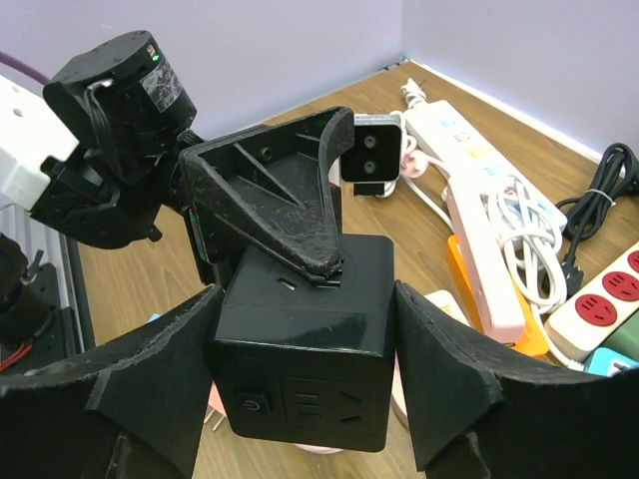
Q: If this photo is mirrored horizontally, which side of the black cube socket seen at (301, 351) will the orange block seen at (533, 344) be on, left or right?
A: left
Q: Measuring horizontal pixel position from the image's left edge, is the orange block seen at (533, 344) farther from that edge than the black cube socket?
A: yes
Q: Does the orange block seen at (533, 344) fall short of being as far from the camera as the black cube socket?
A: no
